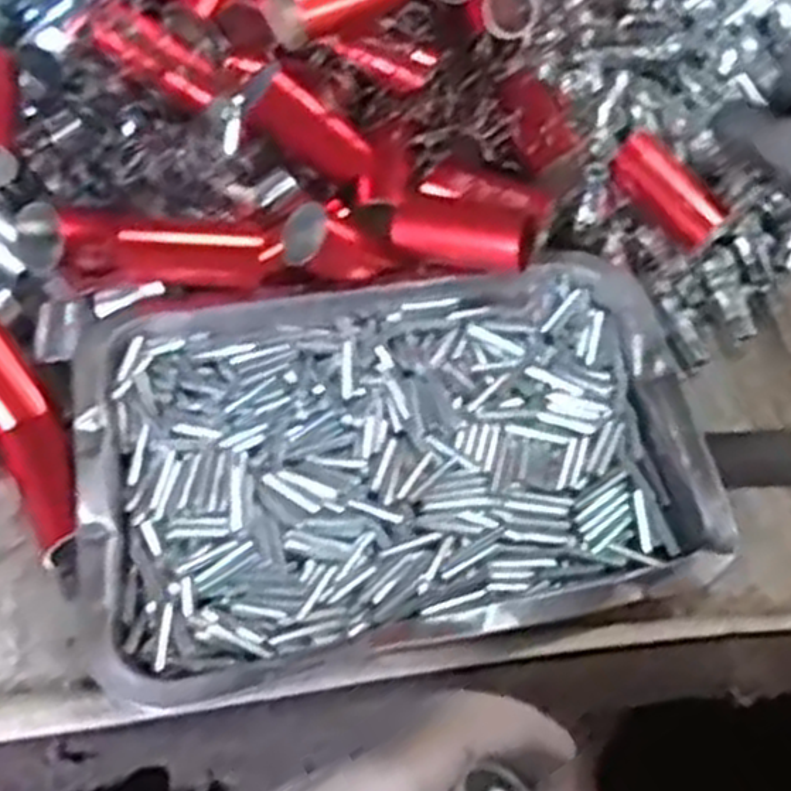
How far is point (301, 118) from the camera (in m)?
0.49
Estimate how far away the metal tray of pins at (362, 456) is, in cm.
45.2
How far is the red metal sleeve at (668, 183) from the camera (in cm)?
50.8
